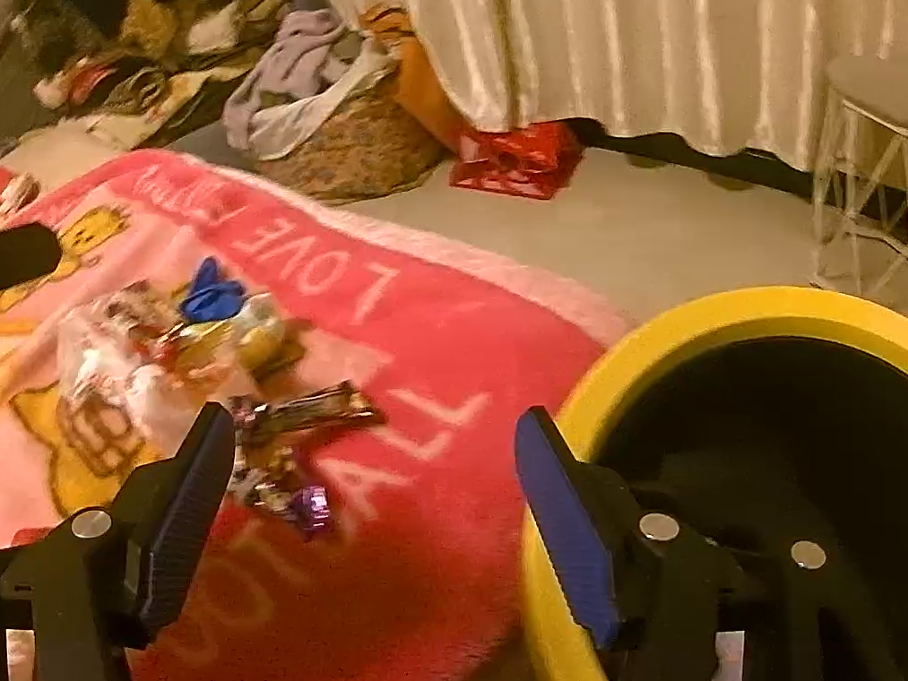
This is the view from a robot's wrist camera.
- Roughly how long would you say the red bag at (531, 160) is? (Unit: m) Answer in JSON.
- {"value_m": 0.340}
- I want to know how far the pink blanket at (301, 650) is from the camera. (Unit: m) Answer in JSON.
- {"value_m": 0.196}
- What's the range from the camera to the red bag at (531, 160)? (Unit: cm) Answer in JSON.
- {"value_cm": 141.6}
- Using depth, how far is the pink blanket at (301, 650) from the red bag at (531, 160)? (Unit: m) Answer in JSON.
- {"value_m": 1.385}
